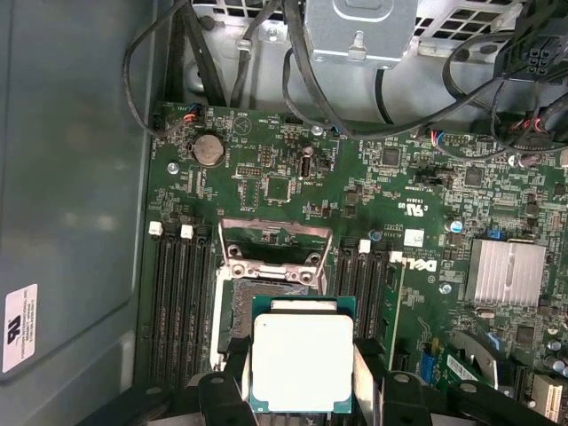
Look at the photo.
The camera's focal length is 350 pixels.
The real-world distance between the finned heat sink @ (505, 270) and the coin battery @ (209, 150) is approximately two hundred sixteen millimetres.
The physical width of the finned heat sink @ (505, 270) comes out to forty-seven millimetres.
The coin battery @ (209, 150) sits two hundred thirty-five millimetres from the camera.
